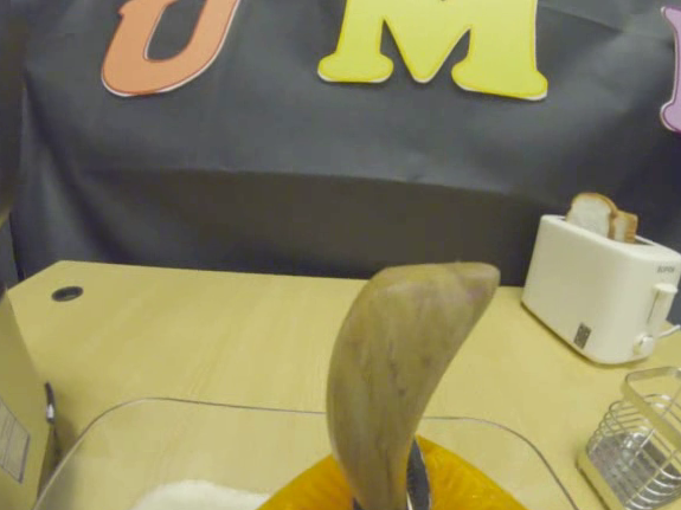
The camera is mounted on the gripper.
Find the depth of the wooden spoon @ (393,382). Approximately 76 millimetres.
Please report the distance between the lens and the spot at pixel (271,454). 245 millimetres or so.
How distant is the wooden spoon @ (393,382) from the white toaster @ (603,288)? ~428 millimetres
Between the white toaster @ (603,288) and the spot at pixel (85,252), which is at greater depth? I think the spot at pixel (85,252).
